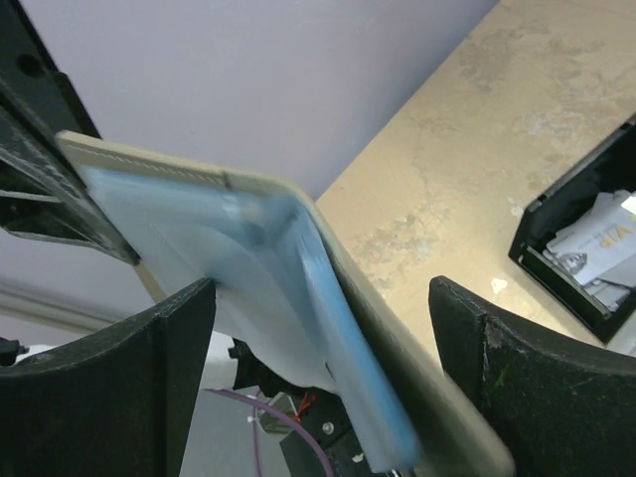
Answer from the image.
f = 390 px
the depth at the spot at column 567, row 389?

About 6.5 cm.

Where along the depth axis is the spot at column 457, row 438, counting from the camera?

About 7.7 cm.

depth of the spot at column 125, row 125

About 52.9 cm.

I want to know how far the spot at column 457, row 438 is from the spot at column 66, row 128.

About 16.5 cm.

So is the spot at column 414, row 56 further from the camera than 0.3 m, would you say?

Yep.

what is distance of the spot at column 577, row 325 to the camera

About 36.9 cm.

